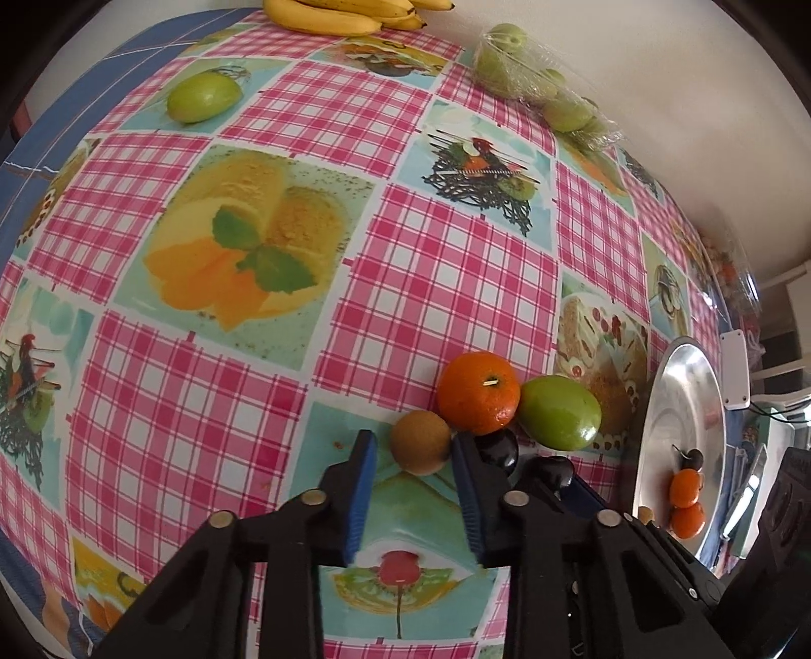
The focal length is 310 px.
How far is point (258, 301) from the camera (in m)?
0.126
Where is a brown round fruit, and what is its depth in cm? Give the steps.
Pixel: (420, 435)
Edge pixels: (420, 410), (420, 475)
Apparent size = 475 − 410 = 65 px
Actual size ≈ 2.7 cm
Depth = focal length × actual size ÷ apparent size = 310 × 2.7 ÷ 65 = 12.9 cm
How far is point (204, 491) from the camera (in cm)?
10.2
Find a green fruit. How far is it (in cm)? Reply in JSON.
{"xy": [558, 412], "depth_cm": 12.9}
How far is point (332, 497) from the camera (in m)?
0.079
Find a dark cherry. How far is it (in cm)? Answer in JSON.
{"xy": [496, 447], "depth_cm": 12.7}
